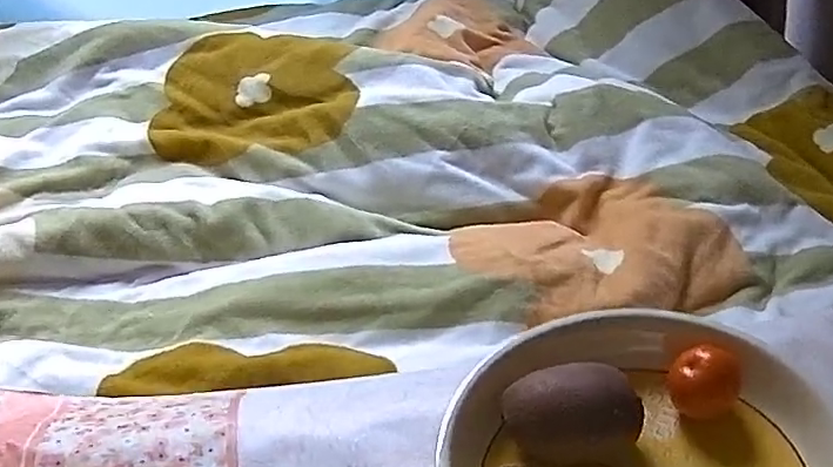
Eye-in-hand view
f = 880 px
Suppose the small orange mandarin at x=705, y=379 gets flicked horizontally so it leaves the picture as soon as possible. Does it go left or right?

right

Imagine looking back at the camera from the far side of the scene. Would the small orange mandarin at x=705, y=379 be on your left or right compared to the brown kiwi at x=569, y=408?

left

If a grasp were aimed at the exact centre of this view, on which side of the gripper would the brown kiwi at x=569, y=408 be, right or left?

right

